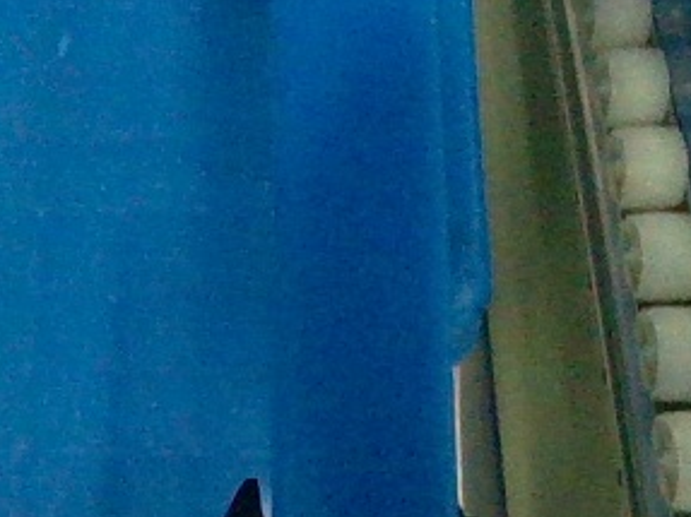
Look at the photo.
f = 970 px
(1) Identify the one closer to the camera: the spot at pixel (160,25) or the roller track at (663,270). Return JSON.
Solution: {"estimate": "spot at pixel (160,25)"}
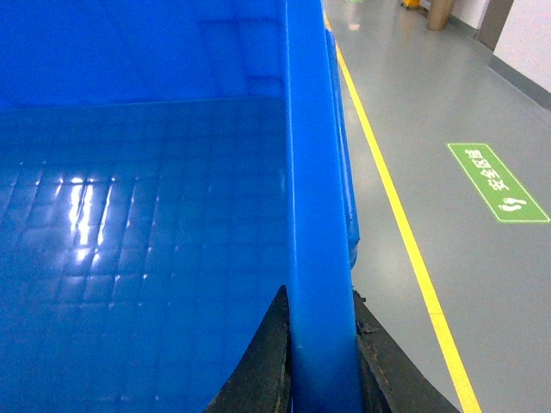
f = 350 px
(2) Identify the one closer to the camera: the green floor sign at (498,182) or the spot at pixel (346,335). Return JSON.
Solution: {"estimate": "spot at pixel (346,335)"}
